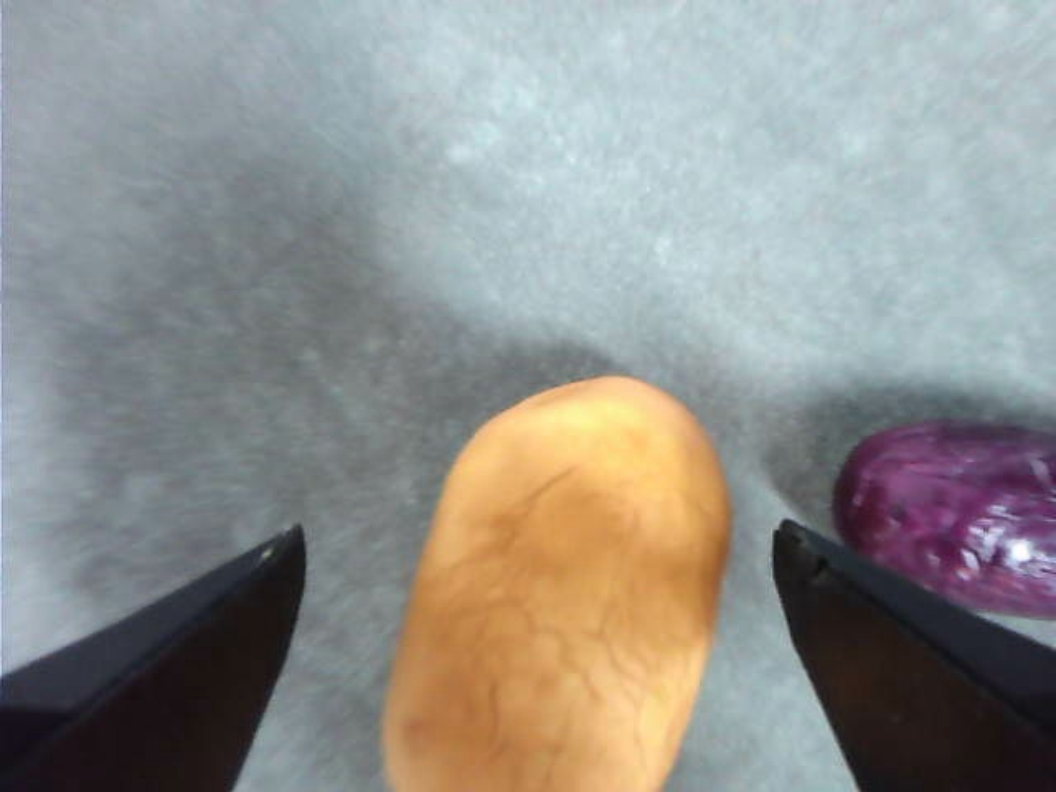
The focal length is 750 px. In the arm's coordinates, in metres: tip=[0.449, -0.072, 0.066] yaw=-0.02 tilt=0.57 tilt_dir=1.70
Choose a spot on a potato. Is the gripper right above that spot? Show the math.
Potato: at (561, 594)
Where the gripper would land: (539, 548)
Offset right in the picture ≈ 0.004 m
Offset up in the picture ≈ -0.007 m
Picture right, in the arm's axes = (cos(yaw), sin(yaw)) = (cos(-0.02), sin(-0.02)) = (1.000, -0.020)
Picture up, in the arm's axes = (-sin(yaw), cos(yaw)) = (0.020, 1.000)
Move = offset right × picture right + offset up × picture up = 0.004 × (1.000, -0.020) + (-0.007) × (0.020, 1.000) = (0.004, -0.007) m
Goal = tip + move = (0.449, -0.072) + (0.004, -0.007) = (0.453, -0.079) m
Distance to move = √(0.004² + (-0.007)²) = 0.008 m
Lined up (within 0.02 m)? 0.008 < 0.02, so yes
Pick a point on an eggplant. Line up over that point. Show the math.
Eggplant: at (954, 513)
Where the gripper would land: (539, 548)
Offset right in the picture ≈ 0.078 m
Offset up in the picture ≈ 0.007 m
Picture right, in the arm's axes = (cos(yaw), sin(yaw)) = (cos(-0.02), sin(-0.02)) = (1.000, -0.020)
Picture up, in the arm's axes = (-sin(yaw), cos(yaw)) = (0.020, 1.000)
Move = offset right × picture right + offset up × picture up = 0.078 × (1.000, -0.020) + 0.007 × (0.020, 1.000) = (0.078, 0.005) m
Goal = tip + move = (0.449, -0.072) + (0.078, 0.005) = (0.527, -0.067) m
Distance to move = √(0.078² + 0.005²) = 0.078 m
Lined up to begin with (within 0.02 m)? 0.078 ≥ 0.02, so no
